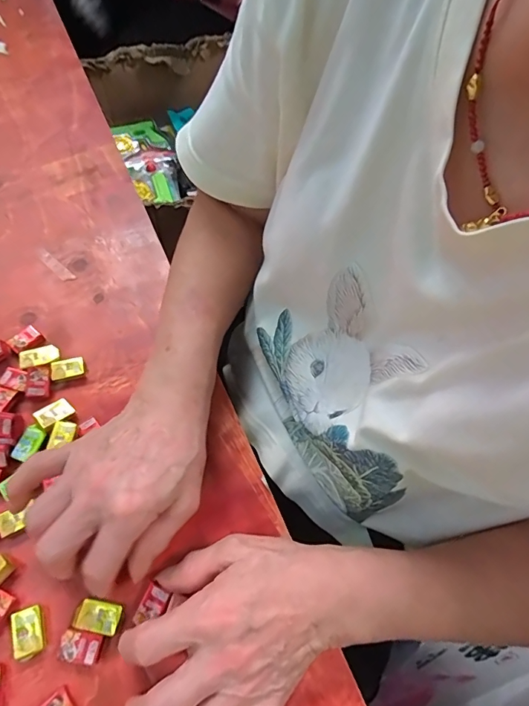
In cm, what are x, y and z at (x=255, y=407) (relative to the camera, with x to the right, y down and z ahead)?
(-0.8, 4.8, 36.5)

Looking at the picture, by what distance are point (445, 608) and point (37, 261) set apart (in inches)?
17.40

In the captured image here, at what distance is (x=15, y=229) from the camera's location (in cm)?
42.7

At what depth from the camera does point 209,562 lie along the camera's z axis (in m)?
0.26

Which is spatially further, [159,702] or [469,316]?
[159,702]

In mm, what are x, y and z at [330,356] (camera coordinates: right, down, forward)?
(46, 2, 291)

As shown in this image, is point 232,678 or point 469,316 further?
point 232,678

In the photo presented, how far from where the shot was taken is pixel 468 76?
160 millimetres

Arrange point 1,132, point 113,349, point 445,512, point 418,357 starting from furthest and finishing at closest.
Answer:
point 1,132 > point 113,349 > point 445,512 > point 418,357

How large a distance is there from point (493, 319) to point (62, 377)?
31.6 centimetres

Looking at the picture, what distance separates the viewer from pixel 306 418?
0.972 ft

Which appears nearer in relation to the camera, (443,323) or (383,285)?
(443,323)

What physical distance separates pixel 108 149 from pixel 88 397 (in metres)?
0.31

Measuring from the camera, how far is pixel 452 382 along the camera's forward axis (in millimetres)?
207

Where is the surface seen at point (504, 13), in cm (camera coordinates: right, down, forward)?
(8.5, -12.0, 14.7)

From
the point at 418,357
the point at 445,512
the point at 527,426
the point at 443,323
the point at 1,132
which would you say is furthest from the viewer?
the point at 1,132

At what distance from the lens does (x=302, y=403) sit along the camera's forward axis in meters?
0.30

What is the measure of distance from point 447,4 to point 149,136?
2.546 ft

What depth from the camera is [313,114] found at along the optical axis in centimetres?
23.1

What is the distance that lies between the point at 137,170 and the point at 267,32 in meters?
0.59

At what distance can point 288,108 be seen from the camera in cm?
23.9

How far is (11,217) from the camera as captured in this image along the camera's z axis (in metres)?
0.43

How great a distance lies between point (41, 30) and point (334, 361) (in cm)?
68.1
